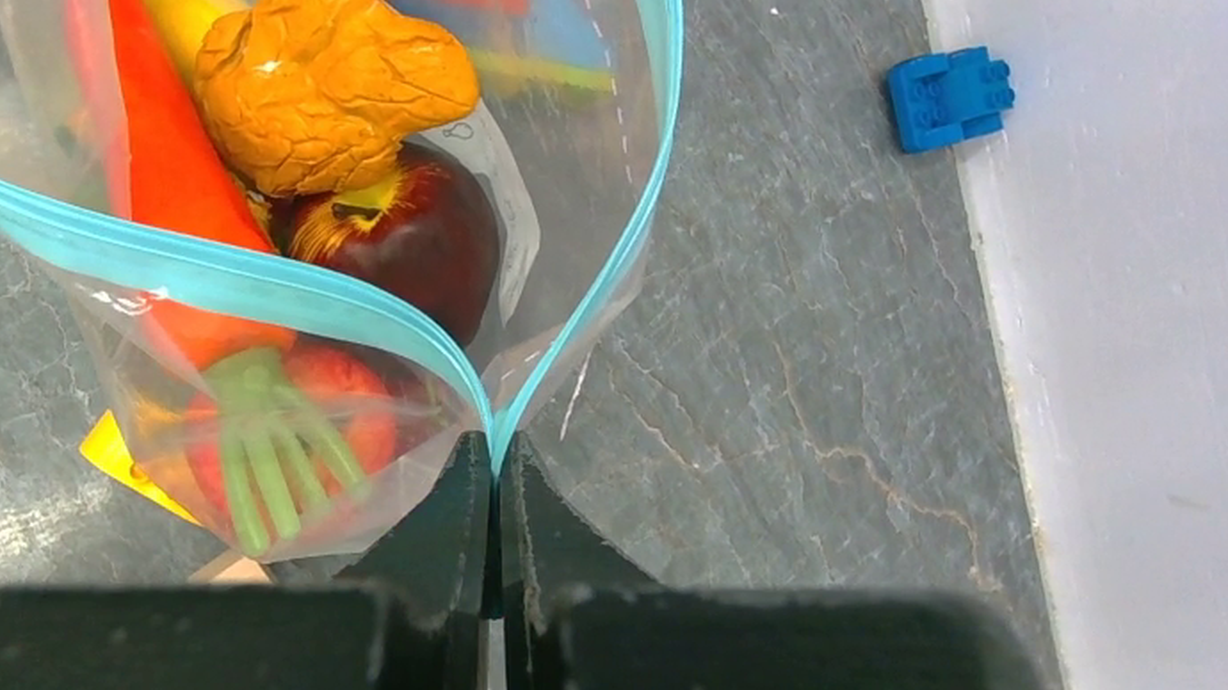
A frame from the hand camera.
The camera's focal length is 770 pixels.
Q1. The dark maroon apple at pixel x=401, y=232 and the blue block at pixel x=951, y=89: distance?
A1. around 40.9 centimeters

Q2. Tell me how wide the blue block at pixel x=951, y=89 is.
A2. around 5.3 centimeters

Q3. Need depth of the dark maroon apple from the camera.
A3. around 23.3 centimeters

